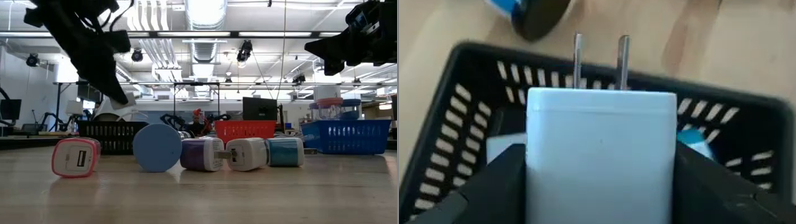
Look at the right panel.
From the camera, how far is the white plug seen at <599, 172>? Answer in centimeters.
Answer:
About 9 cm
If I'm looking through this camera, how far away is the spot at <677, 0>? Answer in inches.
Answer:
About 9 in
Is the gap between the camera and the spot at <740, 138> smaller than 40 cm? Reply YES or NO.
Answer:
YES
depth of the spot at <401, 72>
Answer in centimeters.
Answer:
About 22 cm
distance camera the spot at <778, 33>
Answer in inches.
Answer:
About 9 in
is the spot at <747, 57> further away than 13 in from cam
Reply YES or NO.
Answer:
NO
